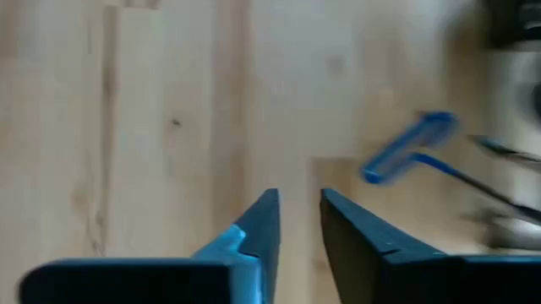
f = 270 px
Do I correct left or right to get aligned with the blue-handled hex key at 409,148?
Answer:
Right, judging by the image.
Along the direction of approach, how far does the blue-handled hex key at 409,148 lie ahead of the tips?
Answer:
About 15.7 centimeters along the axis.
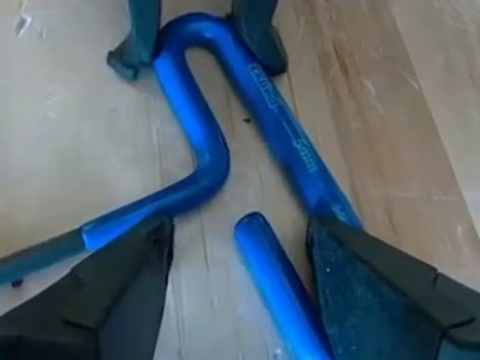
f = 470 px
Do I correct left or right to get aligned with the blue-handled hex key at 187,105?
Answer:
Left, judging by the image.
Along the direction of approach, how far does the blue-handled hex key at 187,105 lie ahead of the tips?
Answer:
About 2.3 centimeters along the axis.
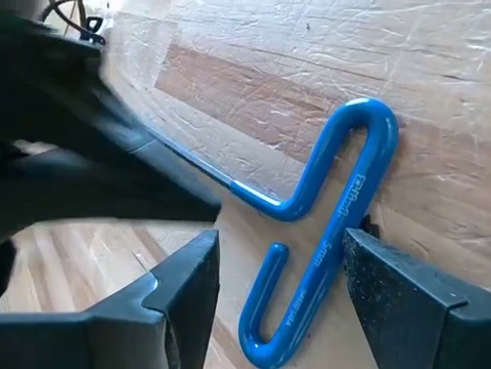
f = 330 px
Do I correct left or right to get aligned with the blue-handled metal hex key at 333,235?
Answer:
Right, judging by the image.
